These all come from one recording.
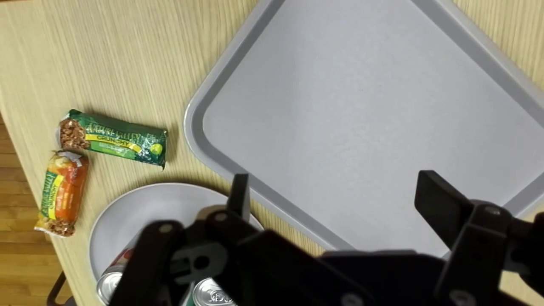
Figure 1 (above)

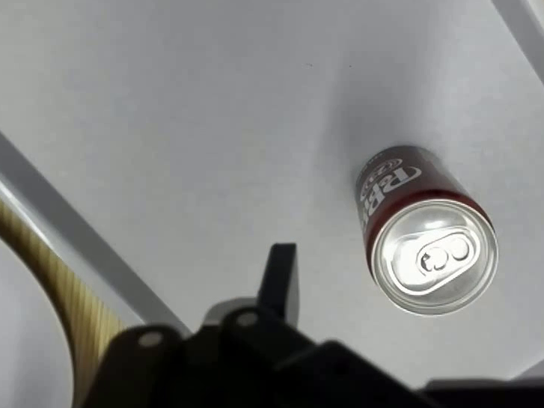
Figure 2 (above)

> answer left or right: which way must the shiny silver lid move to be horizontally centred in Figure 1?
Right
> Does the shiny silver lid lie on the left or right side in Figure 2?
Right
